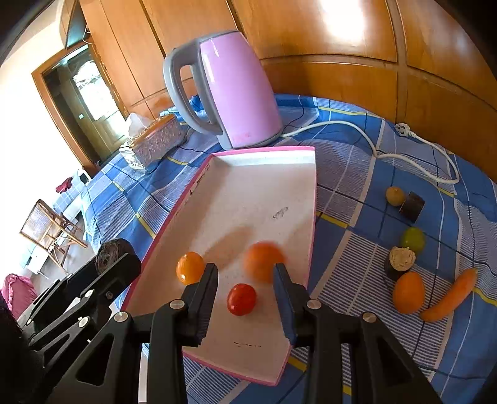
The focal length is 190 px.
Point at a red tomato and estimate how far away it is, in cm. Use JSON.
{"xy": [241, 299], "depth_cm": 15.7}
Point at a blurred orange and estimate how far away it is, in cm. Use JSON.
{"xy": [263, 262], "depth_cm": 17.3}
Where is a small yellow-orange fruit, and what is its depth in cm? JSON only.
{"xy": [190, 268], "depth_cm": 19.0}
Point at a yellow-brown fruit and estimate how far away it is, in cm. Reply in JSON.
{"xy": [395, 195], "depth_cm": 18.7}
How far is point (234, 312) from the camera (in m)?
0.158
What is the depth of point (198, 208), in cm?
28.2
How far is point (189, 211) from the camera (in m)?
0.276
